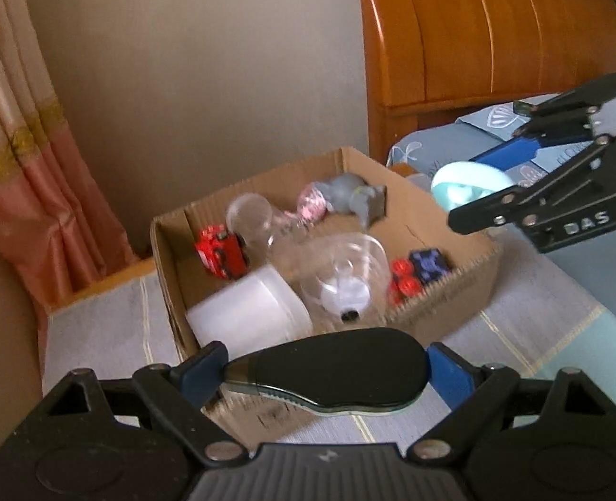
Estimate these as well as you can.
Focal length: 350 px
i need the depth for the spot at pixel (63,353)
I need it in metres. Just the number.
0.315
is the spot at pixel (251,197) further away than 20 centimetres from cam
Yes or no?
Yes
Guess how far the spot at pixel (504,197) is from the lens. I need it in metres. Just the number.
0.162
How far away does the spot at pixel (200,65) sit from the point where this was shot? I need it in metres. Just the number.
0.734
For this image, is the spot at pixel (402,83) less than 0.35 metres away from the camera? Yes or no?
No
